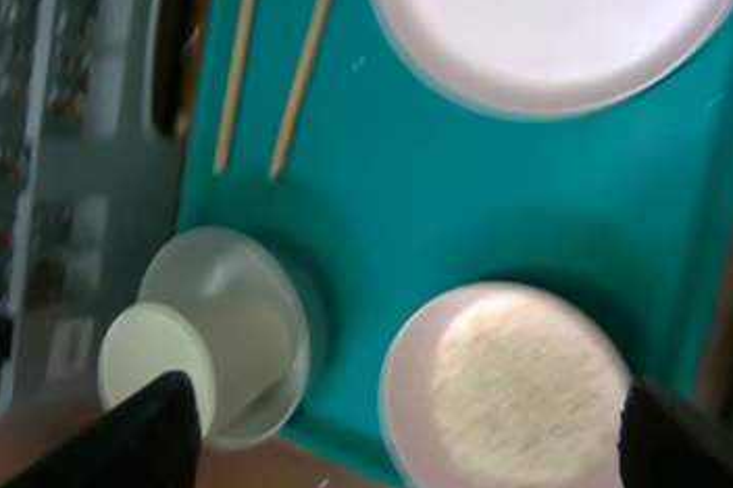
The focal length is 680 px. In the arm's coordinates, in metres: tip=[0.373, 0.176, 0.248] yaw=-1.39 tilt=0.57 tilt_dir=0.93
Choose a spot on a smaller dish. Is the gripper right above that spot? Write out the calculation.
Smaller dish: at (461, 466)
Going straight down, the gripper lands at: (617, 225)
Gap right in the picture ≈ -0.072 m
Gap up in the picture ≈ -0.124 m
Picture right, in the arm's axes = (cos(yaw), sin(yaw)) = (cos(-1.39), sin(-1.39)) = (0.180, -0.984)
Picture up, in the arm's axes = (-sin(yaw), cos(yaw)) = (0.984, 0.180)
Move = gap right × picture right + gap up × picture up = -0.072 × (0.180, -0.984) + (-0.124) × (0.984, 0.180) = (-0.135, 0.049) m
Goal = tip + move = (0.373, 0.176) + (-0.135, 0.049) = (0.238, 0.225) m
Length of the move = √((-0.135)² + 0.049²) = 0.144 m
Lined up (within 0.02 m)? 0.144 ≥ 0.02, so no
